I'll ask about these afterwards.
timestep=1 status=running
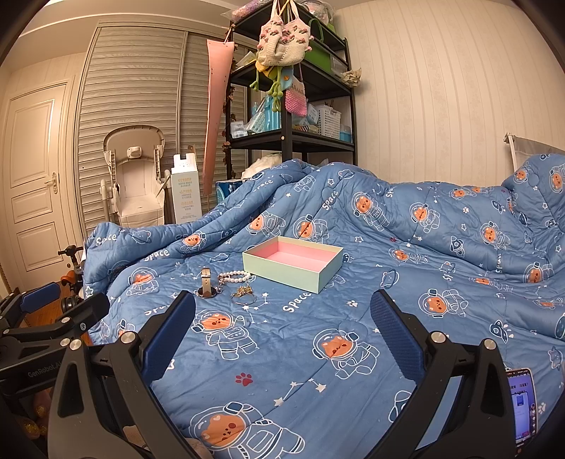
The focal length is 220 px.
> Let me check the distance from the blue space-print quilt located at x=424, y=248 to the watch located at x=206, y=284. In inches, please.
~23.5in
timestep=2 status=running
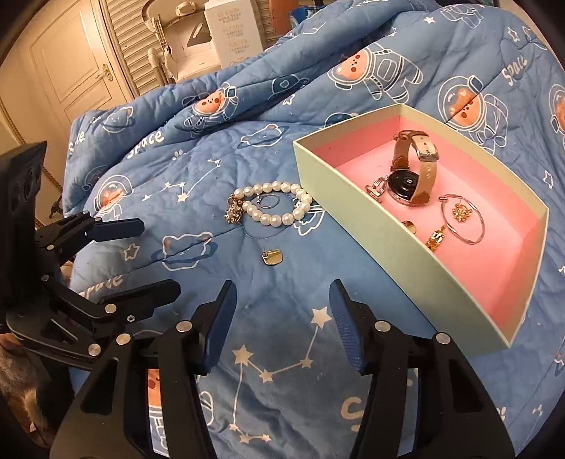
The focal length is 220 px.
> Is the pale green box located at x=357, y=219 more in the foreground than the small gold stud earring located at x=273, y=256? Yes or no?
yes
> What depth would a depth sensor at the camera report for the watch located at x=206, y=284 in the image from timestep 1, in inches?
~15.7in
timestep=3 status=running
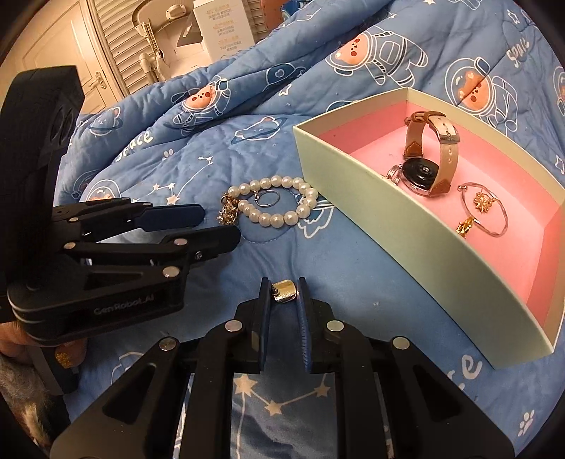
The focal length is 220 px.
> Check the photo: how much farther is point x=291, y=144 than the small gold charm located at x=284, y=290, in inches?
~3.6in
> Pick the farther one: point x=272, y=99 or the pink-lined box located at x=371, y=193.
point x=272, y=99
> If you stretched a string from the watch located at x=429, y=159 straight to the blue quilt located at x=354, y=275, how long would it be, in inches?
~4.9in
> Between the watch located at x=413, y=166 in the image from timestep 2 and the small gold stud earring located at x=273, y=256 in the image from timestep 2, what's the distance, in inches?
~6.7in
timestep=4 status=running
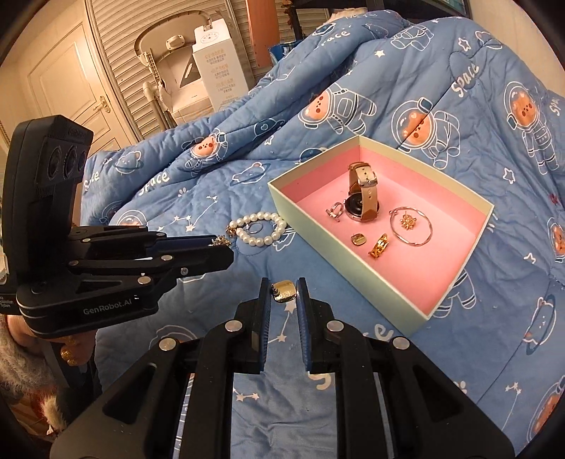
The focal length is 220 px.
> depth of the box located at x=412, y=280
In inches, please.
~6.7in
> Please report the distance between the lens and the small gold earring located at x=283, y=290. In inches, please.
~4.7in
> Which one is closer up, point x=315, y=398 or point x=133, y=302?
point x=133, y=302
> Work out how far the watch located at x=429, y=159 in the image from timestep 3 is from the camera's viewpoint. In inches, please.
~5.8in
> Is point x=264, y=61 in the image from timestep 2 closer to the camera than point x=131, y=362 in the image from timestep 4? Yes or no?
no
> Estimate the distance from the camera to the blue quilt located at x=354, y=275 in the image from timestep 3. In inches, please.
~4.6in
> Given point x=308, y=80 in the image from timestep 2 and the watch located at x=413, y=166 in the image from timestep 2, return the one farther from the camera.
point x=308, y=80 in the image from timestep 2
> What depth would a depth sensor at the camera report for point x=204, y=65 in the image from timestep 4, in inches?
~17.3in
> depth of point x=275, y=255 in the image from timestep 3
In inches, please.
~5.4in
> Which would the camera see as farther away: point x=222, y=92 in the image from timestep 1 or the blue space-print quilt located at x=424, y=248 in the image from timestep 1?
point x=222, y=92 in the image from timestep 1
